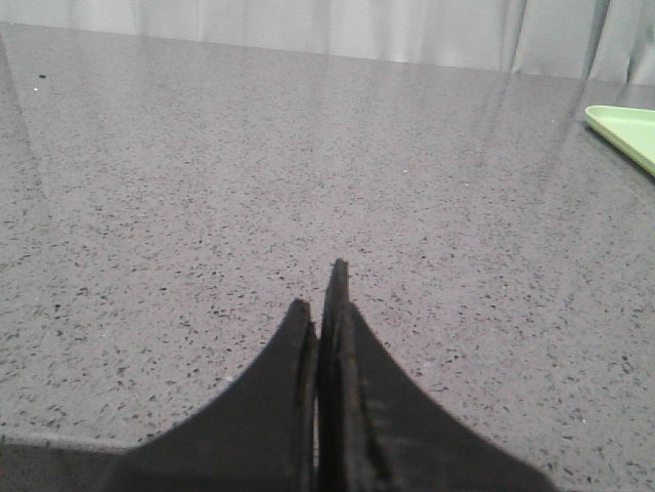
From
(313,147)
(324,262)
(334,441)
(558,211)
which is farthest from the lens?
(313,147)

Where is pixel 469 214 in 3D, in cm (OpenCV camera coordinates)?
(8.9, -0.5, 31.8)

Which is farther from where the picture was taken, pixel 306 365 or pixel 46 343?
pixel 46 343

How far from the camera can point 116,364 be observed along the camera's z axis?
0.617 feet

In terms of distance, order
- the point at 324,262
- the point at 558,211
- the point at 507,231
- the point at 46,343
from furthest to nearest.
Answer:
1. the point at 558,211
2. the point at 507,231
3. the point at 324,262
4. the point at 46,343

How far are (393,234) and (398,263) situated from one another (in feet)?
0.101

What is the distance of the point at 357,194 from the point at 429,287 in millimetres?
102

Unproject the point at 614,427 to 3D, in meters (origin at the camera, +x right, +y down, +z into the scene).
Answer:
(0.103, 0.074, 0.182)

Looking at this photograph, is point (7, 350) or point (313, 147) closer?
point (7, 350)

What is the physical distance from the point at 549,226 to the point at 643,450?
16.1 cm

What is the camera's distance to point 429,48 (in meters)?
0.711

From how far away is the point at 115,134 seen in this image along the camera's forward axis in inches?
15.16

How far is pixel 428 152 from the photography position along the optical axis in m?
0.411

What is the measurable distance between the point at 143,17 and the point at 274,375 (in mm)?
740

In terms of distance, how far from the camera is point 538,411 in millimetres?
185

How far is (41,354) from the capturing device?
18.9 centimetres

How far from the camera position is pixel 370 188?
341 millimetres

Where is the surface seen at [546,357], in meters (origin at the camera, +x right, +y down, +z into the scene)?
(0.091, 0.056, 0.211)

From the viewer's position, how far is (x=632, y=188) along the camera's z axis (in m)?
0.377

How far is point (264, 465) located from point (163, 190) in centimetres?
27.7

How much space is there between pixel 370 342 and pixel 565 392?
135mm

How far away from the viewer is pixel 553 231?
12.13 inches

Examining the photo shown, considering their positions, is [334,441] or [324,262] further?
[324,262]
